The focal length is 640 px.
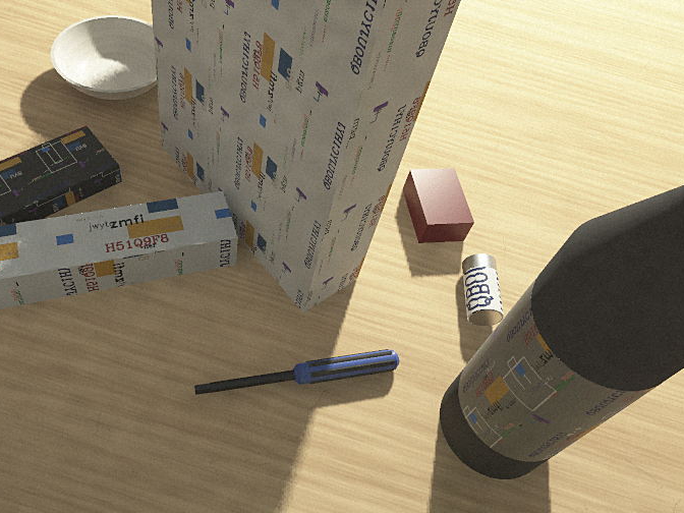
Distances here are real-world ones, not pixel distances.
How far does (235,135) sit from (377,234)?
157mm

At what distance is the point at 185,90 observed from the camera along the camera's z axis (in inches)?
17.62

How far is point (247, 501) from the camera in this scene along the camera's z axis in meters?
0.39

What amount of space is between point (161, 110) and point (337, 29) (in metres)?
0.25

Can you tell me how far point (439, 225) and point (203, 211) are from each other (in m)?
0.19

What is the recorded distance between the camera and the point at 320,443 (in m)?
0.42

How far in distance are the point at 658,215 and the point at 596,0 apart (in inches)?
24.58

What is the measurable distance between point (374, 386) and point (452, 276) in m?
0.12

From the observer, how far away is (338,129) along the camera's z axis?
328mm

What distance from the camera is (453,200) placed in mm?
527

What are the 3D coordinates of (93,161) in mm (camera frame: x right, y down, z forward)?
(-196, -75, 489)

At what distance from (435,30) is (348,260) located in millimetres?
189

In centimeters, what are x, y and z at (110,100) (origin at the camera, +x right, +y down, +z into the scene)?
(-20.7, -14.0, 55.8)

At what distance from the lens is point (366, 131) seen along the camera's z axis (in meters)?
0.33

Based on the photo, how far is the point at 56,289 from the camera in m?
0.43

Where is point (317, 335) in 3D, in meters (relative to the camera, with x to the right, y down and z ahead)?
(-0.018, 0.057, 0.463)

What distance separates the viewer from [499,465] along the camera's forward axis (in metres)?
0.41

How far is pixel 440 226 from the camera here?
51.3 cm
